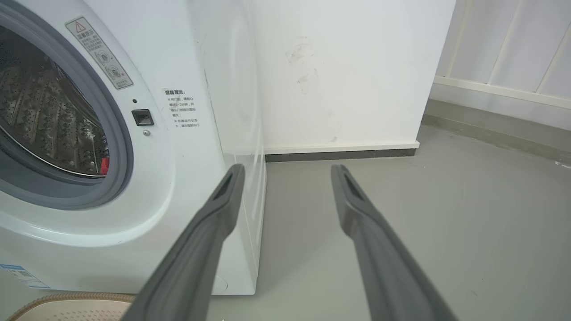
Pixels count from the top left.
Depth estimate for the porthole at <117, 147>, please.
=> 311 mm
depth from camera for the spot at pixel <48, 97>
=> 579 mm
Given 200 mm, is the large white front-loading washing machine at <178, 187> nearer the camera than that? (yes/no)
=> no
Now determine: the grey sticker at <99, 53> or the spot at pixel <498, 63>, which is farther from the camera?
=> the spot at pixel <498, 63>
Which one is deeper in the image, the spot at pixel <160, 203> or the spot at pixel <299, 270>?
=> the spot at pixel <299, 270>
Tell me the distance from the camera to the spot at pixel <330, 88>.
=> 836 mm
